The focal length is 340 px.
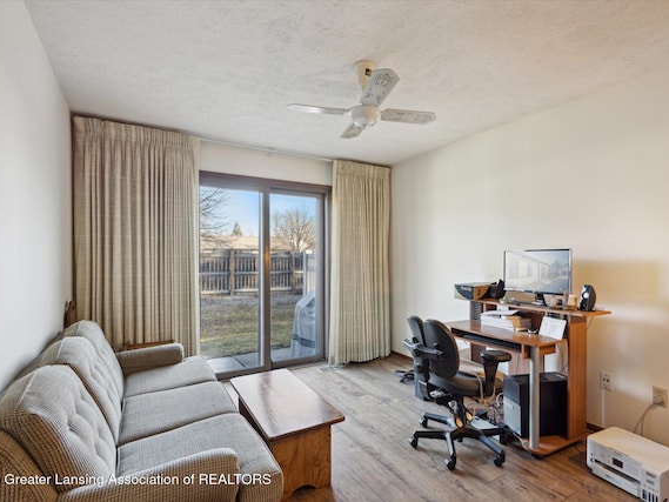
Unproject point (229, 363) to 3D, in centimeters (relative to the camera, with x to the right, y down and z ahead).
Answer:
(-117, 127, 388)

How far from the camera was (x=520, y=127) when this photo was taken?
10.1 ft

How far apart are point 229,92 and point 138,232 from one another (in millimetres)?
1555

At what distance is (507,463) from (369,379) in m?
1.74

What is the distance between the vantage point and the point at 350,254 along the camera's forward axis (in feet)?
14.1

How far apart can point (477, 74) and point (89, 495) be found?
115 inches

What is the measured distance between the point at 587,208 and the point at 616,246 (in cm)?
35

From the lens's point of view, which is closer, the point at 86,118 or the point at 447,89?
the point at 447,89

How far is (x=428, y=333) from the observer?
2.28 m

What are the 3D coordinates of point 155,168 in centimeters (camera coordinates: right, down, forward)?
(-168, -77, 327)

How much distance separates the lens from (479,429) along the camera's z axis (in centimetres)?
239

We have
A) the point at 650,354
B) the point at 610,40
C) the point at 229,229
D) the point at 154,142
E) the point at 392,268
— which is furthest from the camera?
the point at 392,268

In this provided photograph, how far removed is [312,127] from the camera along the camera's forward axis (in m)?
3.24

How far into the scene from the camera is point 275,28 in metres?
1.88

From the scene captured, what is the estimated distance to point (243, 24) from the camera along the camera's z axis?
1844mm

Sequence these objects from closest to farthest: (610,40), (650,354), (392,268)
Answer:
(610,40), (650,354), (392,268)

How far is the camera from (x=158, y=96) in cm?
267

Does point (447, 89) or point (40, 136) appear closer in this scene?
point (40, 136)

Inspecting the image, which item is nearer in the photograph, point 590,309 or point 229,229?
point 590,309

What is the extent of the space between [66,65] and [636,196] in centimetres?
393

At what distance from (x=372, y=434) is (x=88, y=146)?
333 centimetres

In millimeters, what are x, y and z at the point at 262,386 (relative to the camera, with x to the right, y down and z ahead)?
(-514, 974, 2477)

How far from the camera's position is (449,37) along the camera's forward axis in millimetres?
1924
